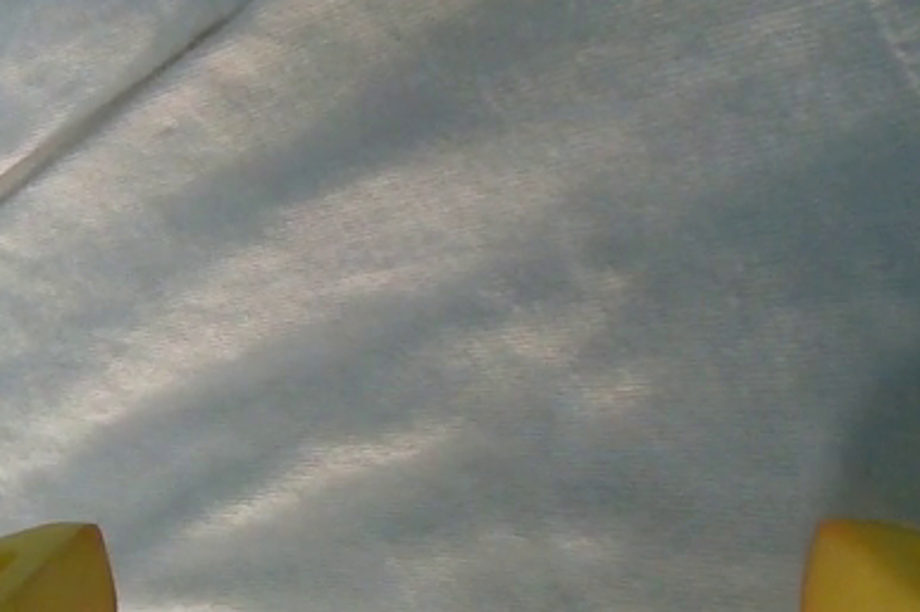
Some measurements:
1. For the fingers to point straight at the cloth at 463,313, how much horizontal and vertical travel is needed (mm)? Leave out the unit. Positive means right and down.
[1, -7]
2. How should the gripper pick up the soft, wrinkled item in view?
pinch a fold or edge gently
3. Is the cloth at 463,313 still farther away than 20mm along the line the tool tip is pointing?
Yes.
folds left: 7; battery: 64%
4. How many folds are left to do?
7 folds
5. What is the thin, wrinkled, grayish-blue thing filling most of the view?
a piece of cloth
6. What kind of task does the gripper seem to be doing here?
handling or folding fabric
